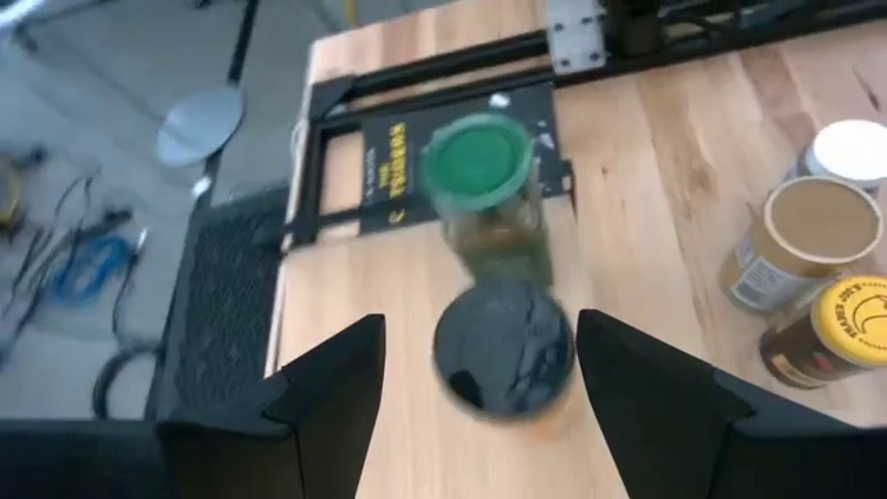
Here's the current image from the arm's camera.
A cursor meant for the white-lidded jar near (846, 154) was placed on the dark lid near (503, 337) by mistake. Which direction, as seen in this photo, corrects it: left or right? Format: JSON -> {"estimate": "right"}
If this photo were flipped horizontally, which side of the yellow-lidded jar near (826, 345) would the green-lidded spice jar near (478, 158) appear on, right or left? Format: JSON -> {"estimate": "right"}
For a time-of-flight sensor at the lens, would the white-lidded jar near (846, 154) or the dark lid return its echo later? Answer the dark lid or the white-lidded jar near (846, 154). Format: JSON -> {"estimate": "the white-lidded jar"}
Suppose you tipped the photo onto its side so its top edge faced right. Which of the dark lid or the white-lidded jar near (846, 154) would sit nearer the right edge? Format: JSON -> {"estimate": "the white-lidded jar"}
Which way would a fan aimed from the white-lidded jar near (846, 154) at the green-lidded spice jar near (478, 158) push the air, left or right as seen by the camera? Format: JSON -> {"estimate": "left"}
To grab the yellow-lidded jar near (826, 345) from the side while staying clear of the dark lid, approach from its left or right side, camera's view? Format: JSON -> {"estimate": "right"}
